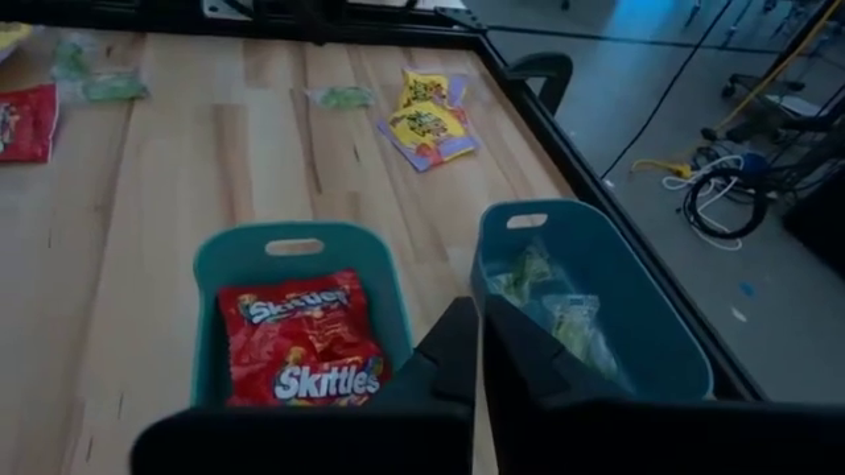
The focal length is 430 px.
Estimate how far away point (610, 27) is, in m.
3.192
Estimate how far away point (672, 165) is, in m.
2.077
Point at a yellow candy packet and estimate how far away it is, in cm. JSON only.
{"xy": [424, 129], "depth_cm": 41.9}
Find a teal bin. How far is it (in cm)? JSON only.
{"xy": [235, 263], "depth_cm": 24.5}
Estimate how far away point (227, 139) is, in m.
0.369
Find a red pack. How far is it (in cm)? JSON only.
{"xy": [306, 360], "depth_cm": 19.8}
